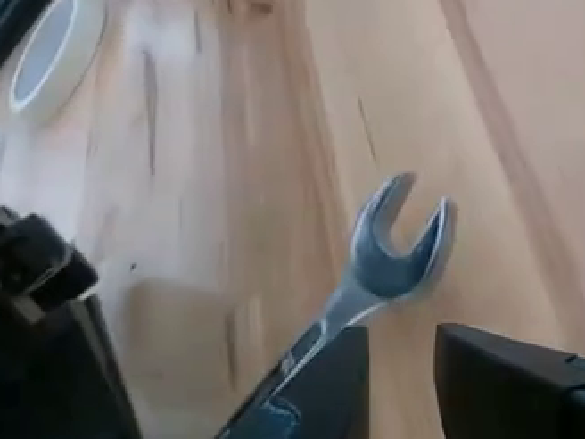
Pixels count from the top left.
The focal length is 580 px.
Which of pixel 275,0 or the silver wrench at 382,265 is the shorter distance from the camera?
The silver wrench at 382,265
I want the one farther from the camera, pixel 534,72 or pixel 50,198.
Pixel 50,198
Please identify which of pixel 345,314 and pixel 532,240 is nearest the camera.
Pixel 532,240
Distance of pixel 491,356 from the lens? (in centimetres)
7.7 centimetres
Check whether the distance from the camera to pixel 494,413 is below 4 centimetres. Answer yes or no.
No
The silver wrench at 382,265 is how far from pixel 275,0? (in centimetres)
15.2 centimetres
